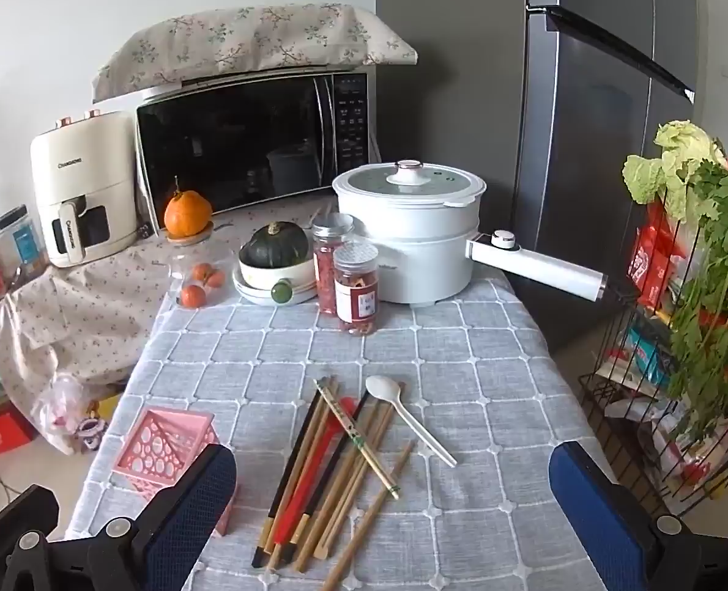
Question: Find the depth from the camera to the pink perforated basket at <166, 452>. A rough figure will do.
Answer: 30 cm

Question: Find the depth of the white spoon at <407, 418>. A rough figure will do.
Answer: 39 cm

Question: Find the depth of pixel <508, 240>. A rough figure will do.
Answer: 50 cm

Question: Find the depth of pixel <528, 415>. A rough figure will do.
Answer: 38 cm

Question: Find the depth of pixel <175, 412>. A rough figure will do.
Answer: 29 cm

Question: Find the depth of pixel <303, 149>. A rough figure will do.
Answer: 70 cm

